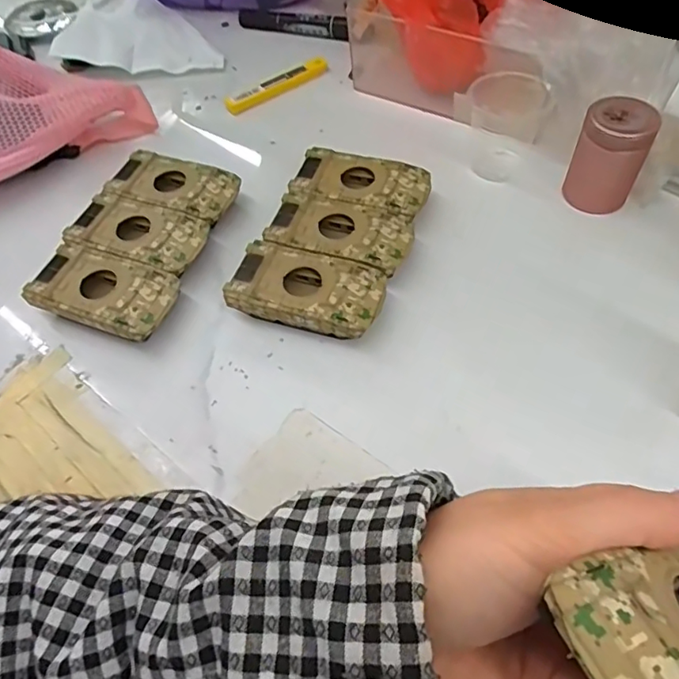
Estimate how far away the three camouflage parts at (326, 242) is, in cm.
37.8
